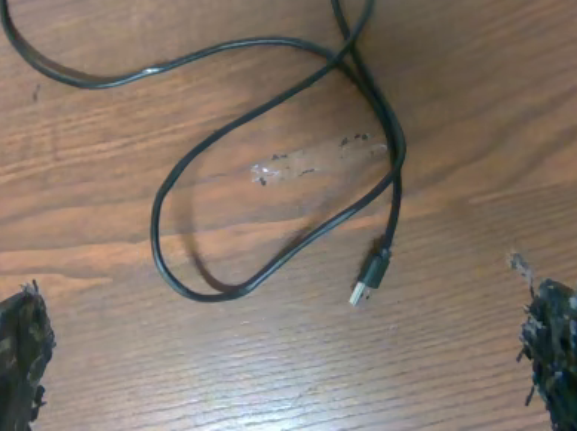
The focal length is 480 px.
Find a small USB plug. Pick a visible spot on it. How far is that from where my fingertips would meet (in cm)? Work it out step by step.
Where the fingertips would meet: pixel (273, 338), depth: about 9.5 cm
Small USB plug: pixel (368, 274), depth: about 26.4 cm
Forward = object depth - fingertip depth = 26.4 - 9.5 = 16.9 cm
Right of the fingertips: about 5.2 cm
Down from the fingertips: about 2.7 cm
Distance = sqrt(forward^2 + right^2 + down^2) = sqrt(16.9^2 + 5.2^2 + 2.7^2) = 17.9 cm
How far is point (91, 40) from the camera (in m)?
0.332
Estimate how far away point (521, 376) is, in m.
0.247
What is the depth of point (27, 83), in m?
0.332
